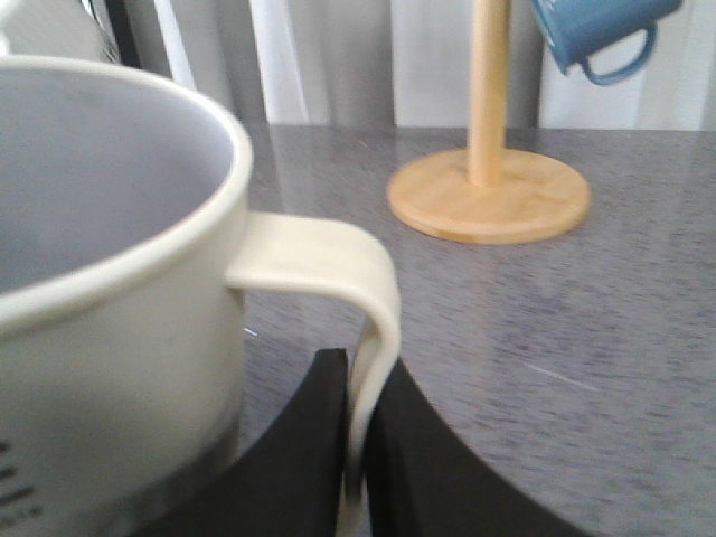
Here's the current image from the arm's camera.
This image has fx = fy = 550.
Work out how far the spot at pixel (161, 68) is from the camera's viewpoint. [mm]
578
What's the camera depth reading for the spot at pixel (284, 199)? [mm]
404
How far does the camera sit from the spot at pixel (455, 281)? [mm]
296
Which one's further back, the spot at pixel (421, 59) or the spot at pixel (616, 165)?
spot at pixel (421, 59)
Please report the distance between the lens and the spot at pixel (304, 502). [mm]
63
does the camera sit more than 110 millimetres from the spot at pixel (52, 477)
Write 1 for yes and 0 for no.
0
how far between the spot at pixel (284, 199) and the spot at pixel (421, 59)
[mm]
194
